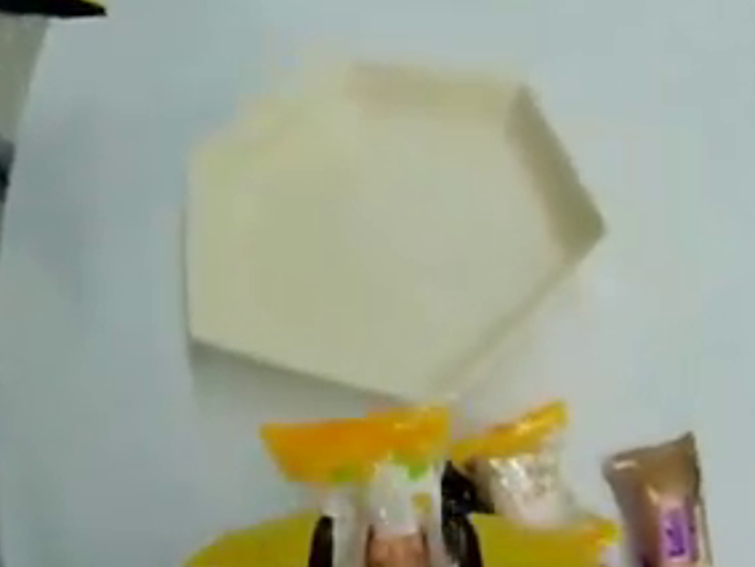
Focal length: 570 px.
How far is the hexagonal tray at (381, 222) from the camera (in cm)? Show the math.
True size ≈ 20.8 cm
Opposite edges: (187, 196), (581, 258)
Apparent size = √((581 − 187)² + (258 − 196)²) = 399 px
Distance from the camera = focal length × true size / apparent size = 570 × 20.8 / 399 = 29.7 cm
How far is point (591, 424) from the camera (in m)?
0.239
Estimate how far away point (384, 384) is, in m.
0.232
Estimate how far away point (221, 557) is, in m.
0.086
